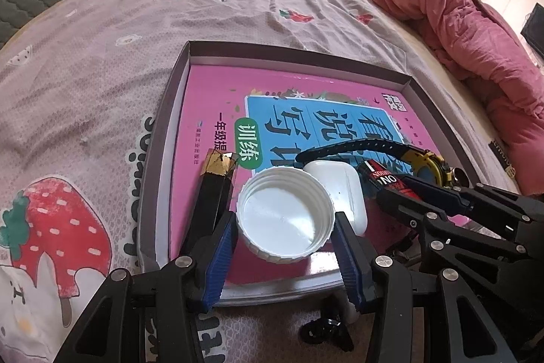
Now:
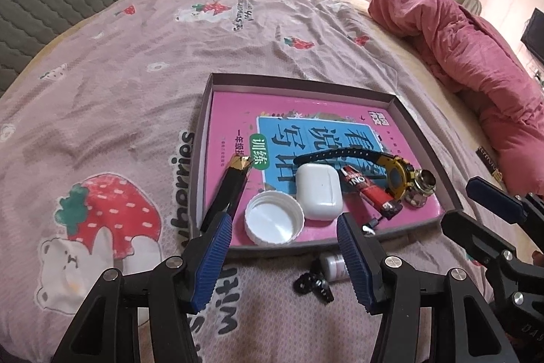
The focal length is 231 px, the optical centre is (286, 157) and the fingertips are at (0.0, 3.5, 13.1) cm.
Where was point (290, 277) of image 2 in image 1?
[295, 323]
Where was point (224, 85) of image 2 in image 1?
[205, 57]
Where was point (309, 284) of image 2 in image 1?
[321, 332]
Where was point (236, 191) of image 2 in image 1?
[221, 202]
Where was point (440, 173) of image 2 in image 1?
[469, 171]
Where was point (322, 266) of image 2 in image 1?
[340, 306]
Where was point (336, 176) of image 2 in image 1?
[356, 177]
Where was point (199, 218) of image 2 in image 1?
[162, 244]
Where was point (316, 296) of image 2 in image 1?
[330, 344]
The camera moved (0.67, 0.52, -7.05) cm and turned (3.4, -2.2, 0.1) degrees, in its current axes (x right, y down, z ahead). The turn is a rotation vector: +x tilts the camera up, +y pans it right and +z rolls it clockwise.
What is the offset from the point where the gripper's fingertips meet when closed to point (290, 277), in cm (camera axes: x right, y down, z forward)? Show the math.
In image 1: (295, 323)
Lens distortion: too large to triangulate
Depth by eye ≈ 17.8 cm
Right of the camera ≈ 0.3 cm
Down from the camera ≈ 10.3 cm
From the fingertips = (right, down, depth) − fingertips = (0.3, 10.3, 17.8) − (0.0, 3.5, 13.1) = (0.3, 6.8, 4.7) cm
Is that point where the fingertips would close? no
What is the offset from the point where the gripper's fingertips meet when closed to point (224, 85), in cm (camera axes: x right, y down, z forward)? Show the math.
In image 1: (205, 57)
Lens distortion: too large to triangulate
Depth by eye ≈ 29.6 cm
Right of the camera ≈ -8.4 cm
Down from the camera ≈ -9.7 cm
From the fingertips = (right, down, depth) − fingertips = (-8.4, -9.7, 29.6) − (0.0, 3.5, 13.1) = (-8.4, -13.2, 16.5) cm
Is that point where the fingertips would close? no
